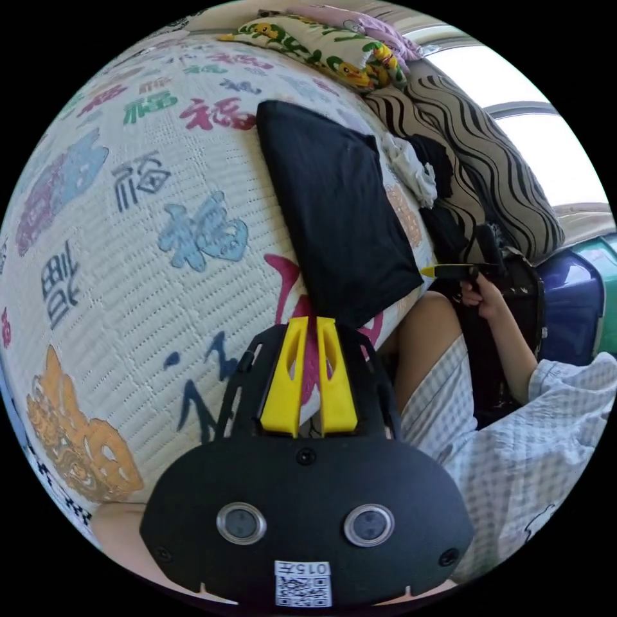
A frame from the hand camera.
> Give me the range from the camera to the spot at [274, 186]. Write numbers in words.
Twenty-one centimetres.
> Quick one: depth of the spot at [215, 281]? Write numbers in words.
Seventeen centimetres.
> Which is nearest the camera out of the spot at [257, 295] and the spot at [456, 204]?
The spot at [257, 295].
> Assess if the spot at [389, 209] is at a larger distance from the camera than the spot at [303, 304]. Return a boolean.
True
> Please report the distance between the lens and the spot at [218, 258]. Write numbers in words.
Eighteen centimetres.
